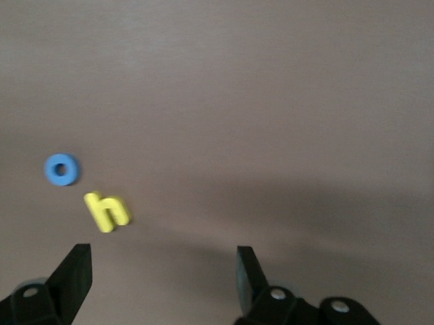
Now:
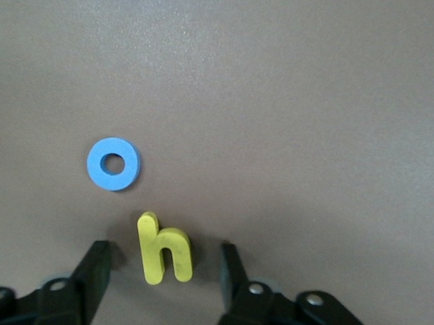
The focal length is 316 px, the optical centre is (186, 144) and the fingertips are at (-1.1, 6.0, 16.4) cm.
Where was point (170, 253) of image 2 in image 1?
[111, 210]
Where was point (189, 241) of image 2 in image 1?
[123, 201]
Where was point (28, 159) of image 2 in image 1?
[15, 183]
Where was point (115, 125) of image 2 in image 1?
[58, 145]
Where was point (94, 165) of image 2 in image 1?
[49, 173]
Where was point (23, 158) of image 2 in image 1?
[12, 183]
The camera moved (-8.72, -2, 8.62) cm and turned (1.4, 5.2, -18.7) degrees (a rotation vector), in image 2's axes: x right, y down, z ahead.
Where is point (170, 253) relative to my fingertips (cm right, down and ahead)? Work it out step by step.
In image 1: (111, 210)
Lens distortion: small
With the camera's turn undone = (111, 210) rotated by (-1.4, -5.2, 18.7) degrees = (61, 187)
Parallax in x = 61 - 170 = -109 px
Pixels from centre = 61 - 186 = -125 px
Depth = (focal length * move right - pixels from centre * move ahead) / parallax = (316 * (-8.72) - (-125) * 8.62) / (-109) = (-2755.52 - (-1077.5)) / (-109) = -1678.02 / (-109) = 15.4 cm
Right of the camera = (x - centre x) * depth / focal length = (170 - 186) * 15.4 / 316 = -0.8 cm
Down from the camera = (y - centre y) * depth / focal length = (253 - 144) * 15.4 / 316 = 5.3 cm
From the fingertips = (right, down, depth) - fingertips = (-0.8, 5.3, 15.4) - (-1.1, 6.0, 16.4) = (0.3, -0.7, -1.0) cm
Would the fingertips close on that exact spot? yes
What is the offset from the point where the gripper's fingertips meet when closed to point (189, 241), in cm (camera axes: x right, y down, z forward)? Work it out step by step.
In image 1: (123, 201)
Lens distortion: small
With the camera's turn undone = (123, 201) rotated by (-1.4, -5.2, 18.7) degrees = (76, 182)
Parallax in x = 76 - 189 = -113 px
Pixels from centre = 76 - 186 = -110 px
Depth = (focal length * move right - pixels from centre * move ahead) / parallax = (316 * (-8.72) - (-110) * 8.62) / (-113) = (-2755.52 - (-948.2)) / (-113) = -1807.32 / (-113) = 16.0 cm
Right of the camera = (x - centre x) * depth / focal length = (189 - 186) * 16.0 / 316 = 0.2 cm
Down from the camera = (y - centre y) * depth / focal length = (241 - 144) * 16.0 / 316 = 4.9 cm
From the fingertips = (right, down, depth) - fingertips = (0.2, 4.9, 16.0) - (-1.1, 6.0, 16.4) = (1.3, -1.1, -0.4) cm
Would the fingertips close on that exact spot? maybe
